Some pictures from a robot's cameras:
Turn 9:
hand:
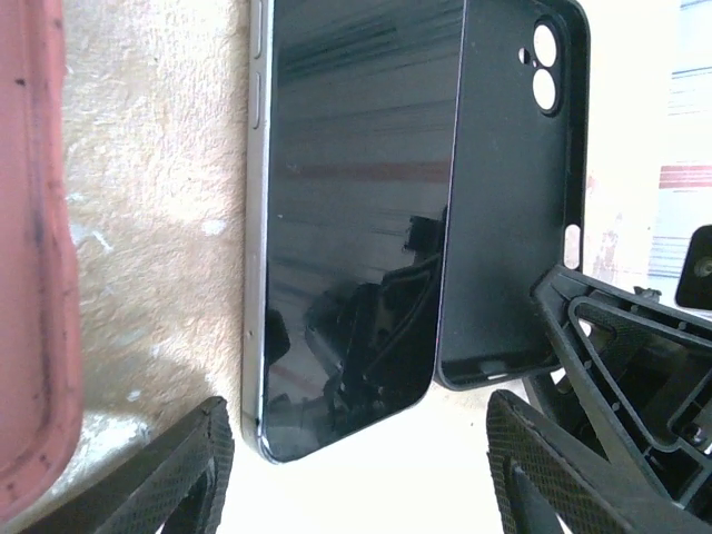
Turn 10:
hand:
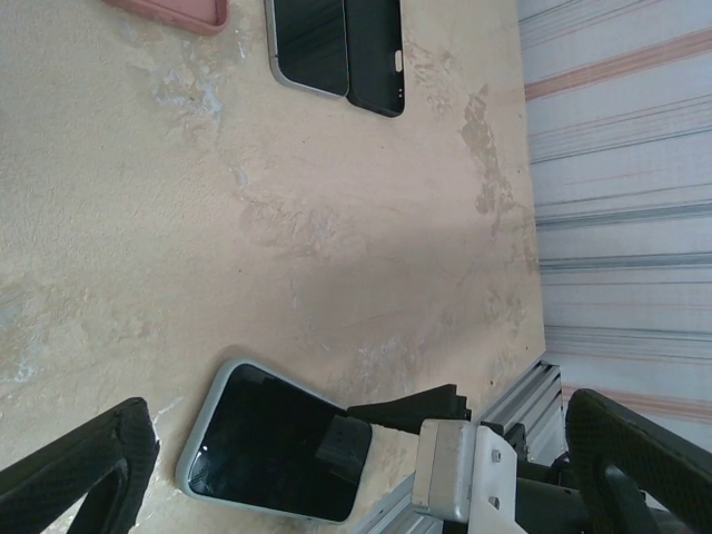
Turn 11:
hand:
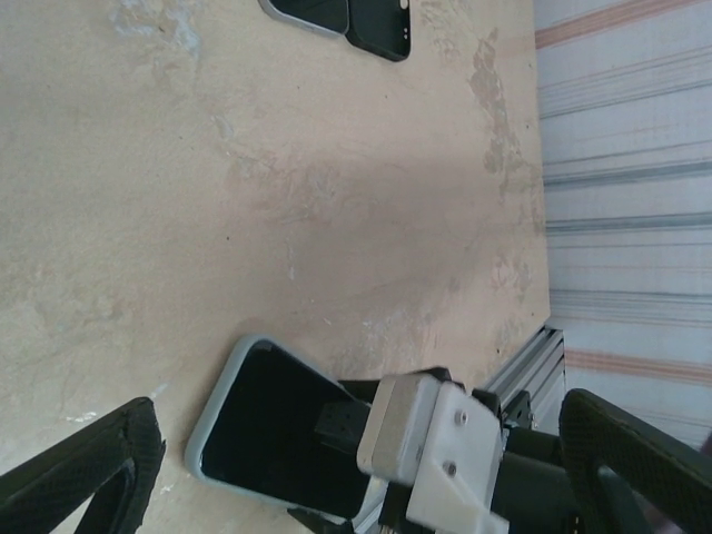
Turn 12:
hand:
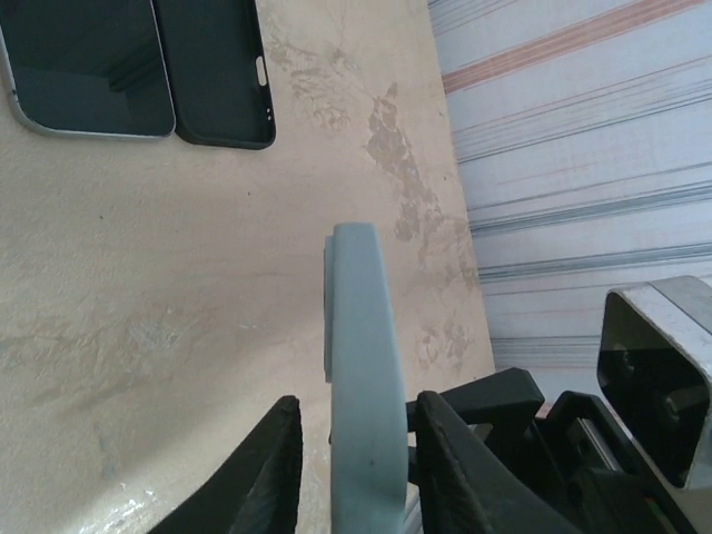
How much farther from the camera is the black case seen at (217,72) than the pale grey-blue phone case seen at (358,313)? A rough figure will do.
166 mm.

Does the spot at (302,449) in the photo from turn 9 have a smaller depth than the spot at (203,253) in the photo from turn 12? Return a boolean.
True

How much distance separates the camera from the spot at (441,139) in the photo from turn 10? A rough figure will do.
455 mm.

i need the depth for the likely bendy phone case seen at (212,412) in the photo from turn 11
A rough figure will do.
206 mm.

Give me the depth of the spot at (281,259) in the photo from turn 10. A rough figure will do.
282 mm.

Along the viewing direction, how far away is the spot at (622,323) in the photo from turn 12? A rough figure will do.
118 mm.

